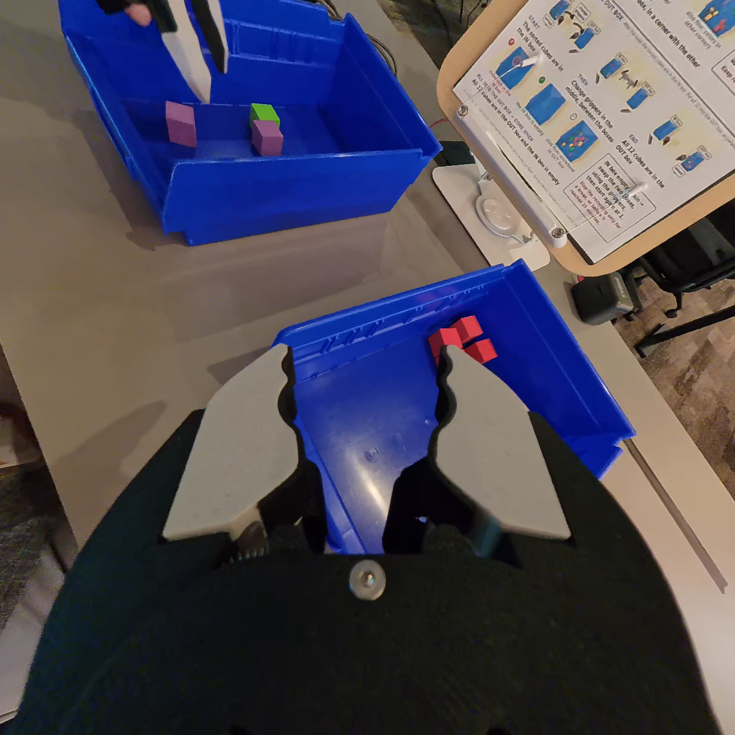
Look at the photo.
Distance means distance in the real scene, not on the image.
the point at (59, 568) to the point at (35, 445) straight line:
12.3 cm
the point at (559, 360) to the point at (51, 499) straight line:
52.3 cm
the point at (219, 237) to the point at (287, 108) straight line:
25.2 cm
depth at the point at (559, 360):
33.3 cm
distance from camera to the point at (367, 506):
27.8 cm
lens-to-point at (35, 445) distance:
31.1 cm
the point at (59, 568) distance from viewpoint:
27.4 cm
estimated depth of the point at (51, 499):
29.0 cm
